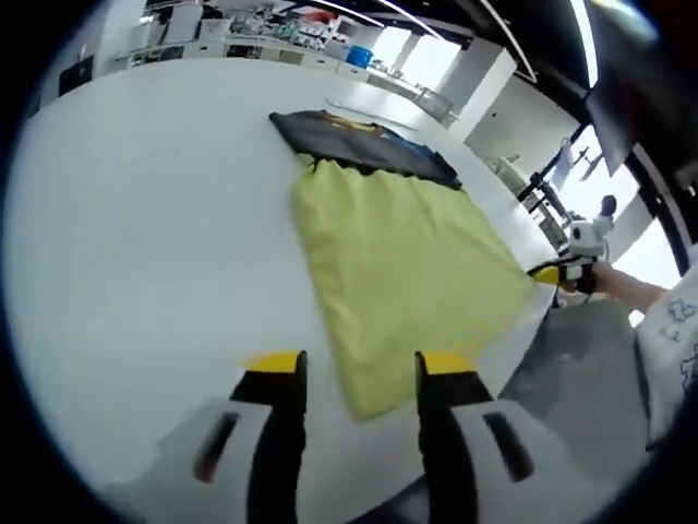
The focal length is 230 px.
Question: Which is nearer in depth, the spot at (470, 104) or the white table seen at (163, 241)?
Answer: the white table seen at (163, 241)

Question: I want the one farther from the camera, the spot at (192, 245) or the yellow garment seen at (404, 262).
Answer: the yellow garment seen at (404, 262)

Question: From the camera, how far is the spot at (490, 90)? A rough figure will do. Don't use digits.
Answer: three thousand one hundred fourteen millimetres

Question: whats closer to the camera the spot at (279, 211) or the spot at (380, 417)
Answer: the spot at (380, 417)

Question: Could you estimate how much farther the spot at (217, 143) is from the camera than the spot at (180, 285)? A rough figure will do. Don't use digits.
Answer: ninety-four millimetres

Question: Quick check: how far is the yellow garment seen at (404, 262) from the white table seen at (163, 241)? A rough figure will do. Don't use digits.
Answer: two hundred six millimetres

